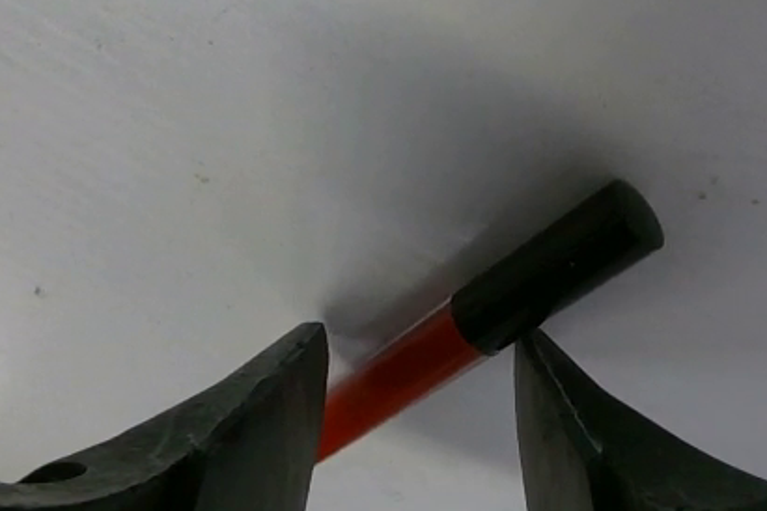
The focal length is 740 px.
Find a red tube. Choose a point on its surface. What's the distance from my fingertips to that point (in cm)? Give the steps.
Where the fingertips would meet: at (417, 342), depth: about 14.9 cm
Red tube: at (432, 351), depth: about 14.1 cm
Forward = object depth - fingertip depth = 14.1 - 14.9 = -0.8 cm
Right of the fingertips: about 0.3 cm
Down from the fingertips: about 0.1 cm
Straight-line distance = sqrt(forward^2 + right^2 + down^2) = sqrt((-0.8)^2 + 0.3^2 + 0.1^2) = 0.9 cm
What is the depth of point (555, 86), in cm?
11.1
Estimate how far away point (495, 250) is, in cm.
13.4
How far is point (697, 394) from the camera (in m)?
0.153
